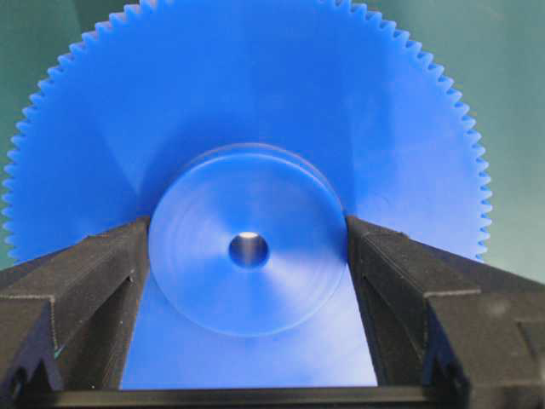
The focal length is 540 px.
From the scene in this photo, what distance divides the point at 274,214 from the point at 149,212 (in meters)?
0.045

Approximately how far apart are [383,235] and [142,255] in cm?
6.7

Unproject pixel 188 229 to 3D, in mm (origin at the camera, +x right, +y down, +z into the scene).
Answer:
(-22, 8, 162)

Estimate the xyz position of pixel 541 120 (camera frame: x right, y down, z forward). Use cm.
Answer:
(14.4, -4.2, 27.9)

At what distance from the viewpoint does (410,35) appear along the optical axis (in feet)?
0.890

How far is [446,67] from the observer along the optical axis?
10.81 inches

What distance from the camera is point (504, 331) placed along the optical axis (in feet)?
0.285

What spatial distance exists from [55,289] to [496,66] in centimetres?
24.6

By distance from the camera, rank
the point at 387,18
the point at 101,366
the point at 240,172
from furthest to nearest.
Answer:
the point at 387,18 → the point at 240,172 → the point at 101,366

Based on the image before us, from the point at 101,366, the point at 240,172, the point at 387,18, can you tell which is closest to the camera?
the point at 101,366

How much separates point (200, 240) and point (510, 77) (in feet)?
0.645

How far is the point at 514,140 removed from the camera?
283mm

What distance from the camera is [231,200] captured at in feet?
0.523

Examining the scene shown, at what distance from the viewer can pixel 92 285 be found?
0.389 ft

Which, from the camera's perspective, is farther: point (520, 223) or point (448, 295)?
point (520, 223)

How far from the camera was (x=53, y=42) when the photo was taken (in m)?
0.280

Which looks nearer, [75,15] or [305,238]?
[305,238]

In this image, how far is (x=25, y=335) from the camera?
9.0 centimetres

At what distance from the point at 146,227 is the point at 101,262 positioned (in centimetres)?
3.3

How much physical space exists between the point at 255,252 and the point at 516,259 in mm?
193

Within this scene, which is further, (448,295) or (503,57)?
(503,57)

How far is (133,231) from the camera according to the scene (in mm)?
146

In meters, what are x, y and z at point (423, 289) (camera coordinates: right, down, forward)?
(0.029, 0.016, 0.099)
